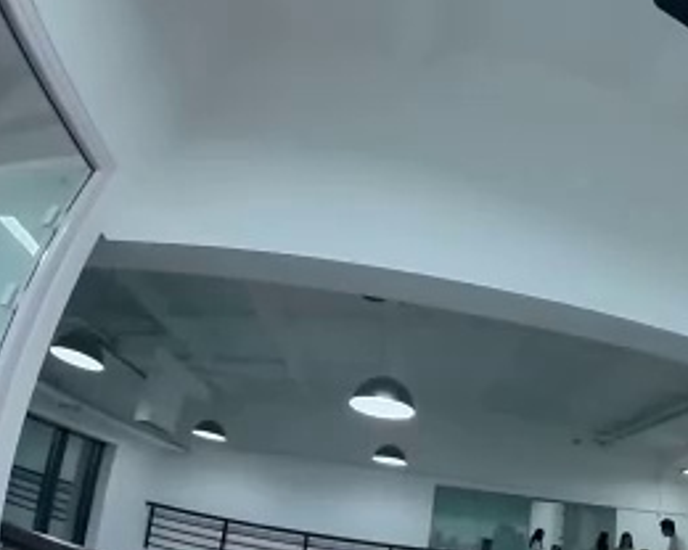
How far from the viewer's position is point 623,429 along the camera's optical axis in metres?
4.738

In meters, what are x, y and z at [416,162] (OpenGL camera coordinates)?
(0.310, 0.518, -1.876)

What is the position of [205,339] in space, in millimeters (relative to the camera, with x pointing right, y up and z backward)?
(-2014, -850, -5890)

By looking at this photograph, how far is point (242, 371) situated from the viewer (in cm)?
642.4

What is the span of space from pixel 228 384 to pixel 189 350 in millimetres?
1013

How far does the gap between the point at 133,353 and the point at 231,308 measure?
1.267m

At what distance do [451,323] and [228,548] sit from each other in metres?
5.295

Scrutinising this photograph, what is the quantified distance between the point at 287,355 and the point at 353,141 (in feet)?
13.889

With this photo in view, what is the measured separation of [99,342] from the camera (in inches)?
148.74

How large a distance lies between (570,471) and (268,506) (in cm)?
521.8

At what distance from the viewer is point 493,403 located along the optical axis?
5500mm

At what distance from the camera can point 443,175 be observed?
1.818 metres

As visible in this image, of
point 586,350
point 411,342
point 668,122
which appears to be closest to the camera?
point 668,122

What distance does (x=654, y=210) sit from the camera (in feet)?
5.553

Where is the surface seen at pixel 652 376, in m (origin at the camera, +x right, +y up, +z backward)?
(3.785, -1.038, -3.897)

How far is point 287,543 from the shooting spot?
5727 mm

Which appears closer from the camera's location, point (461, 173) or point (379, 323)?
point (461, 173)

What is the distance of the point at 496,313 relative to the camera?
1.509 m

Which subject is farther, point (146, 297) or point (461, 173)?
point (146, 297)

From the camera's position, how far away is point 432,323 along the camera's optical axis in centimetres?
438.8

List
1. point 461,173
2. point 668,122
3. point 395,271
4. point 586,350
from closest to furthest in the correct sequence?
point 395,271
point 461,173
point 668,122
point 586,350

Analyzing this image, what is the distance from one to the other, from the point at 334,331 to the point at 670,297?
3.974 metres

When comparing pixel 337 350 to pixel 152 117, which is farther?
pixel 337 350
